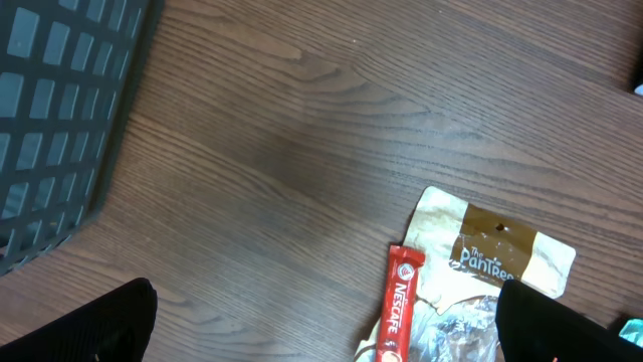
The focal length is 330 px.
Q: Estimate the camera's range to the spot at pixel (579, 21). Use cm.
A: That's 28.8 cm.
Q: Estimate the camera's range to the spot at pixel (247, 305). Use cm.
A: That's 34.5 cm.
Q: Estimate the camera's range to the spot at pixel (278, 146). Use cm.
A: That's 32.1 cm.
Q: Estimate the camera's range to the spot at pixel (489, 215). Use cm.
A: That's 31.3 cm.
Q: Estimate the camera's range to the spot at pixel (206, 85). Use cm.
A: That's 31.8 cm.
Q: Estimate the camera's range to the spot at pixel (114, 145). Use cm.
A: That's 31.7 cm.
